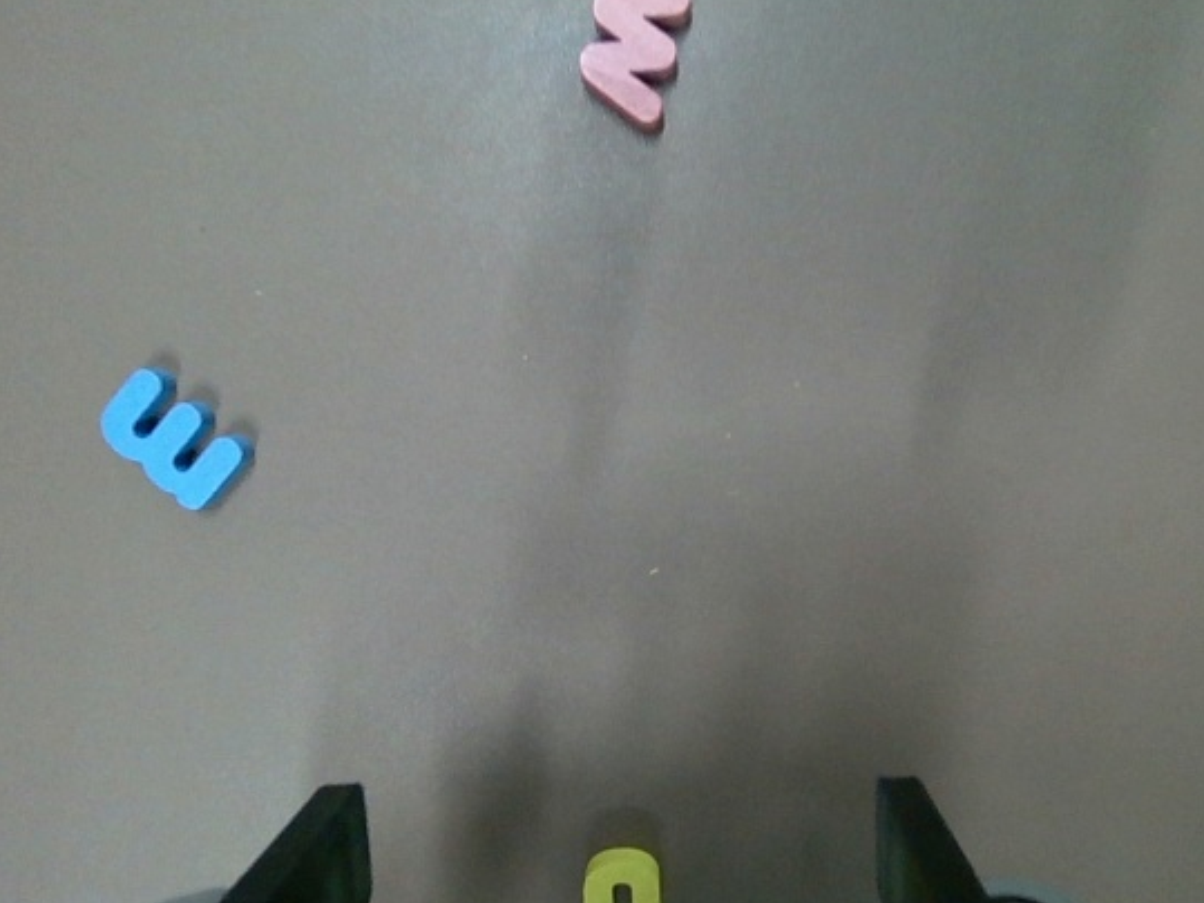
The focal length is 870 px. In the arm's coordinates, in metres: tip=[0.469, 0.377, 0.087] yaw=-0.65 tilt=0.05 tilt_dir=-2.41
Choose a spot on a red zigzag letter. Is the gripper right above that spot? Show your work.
Red zigzag letter: at (644, 50)
Spot straight below the gripper: (644, 630)
Gap right in the image ~ 0.003 m
Gap up in the image ~ 0.158 m
Image right, in the arm's axes = (cos(yaw), sin(yaw)) = (cos(-0.65), sin(-0.65)) = (0.796, -0.605)
Image up, in the arm's axes = (-sin(yaw), cos(yaw)) = (0.605, 0.796)
Move = gap right * image right + gap up * image up = 0.003 * (0.796, -0.605) + 0.158 * (0.605, 0.796) = (0.098, 0.124) m
Target = tip + move = (0.469, 0.377) + (0.098, 0.124) = (0.567, 0.501) m
Length of the move = sqrt(0.098**2 + 0.124**2) = 0.158 m
Lined up (within 0.02 m)? 0.158 >= 0.02, so no
